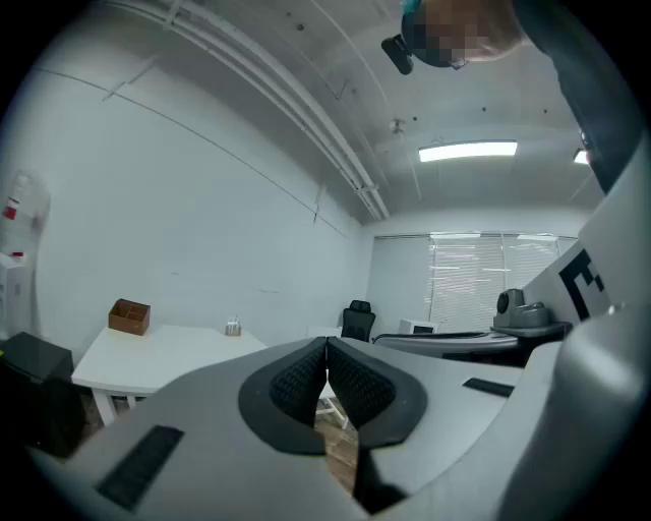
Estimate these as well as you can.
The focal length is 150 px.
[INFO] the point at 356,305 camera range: 2.44 meters
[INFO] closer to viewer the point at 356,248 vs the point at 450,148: The point at 450,148
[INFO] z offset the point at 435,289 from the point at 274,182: 0.60 meters
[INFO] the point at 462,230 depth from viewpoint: 1.99 meters
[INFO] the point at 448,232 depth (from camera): 2.11 meters
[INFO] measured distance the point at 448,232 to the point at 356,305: 1.95 meters
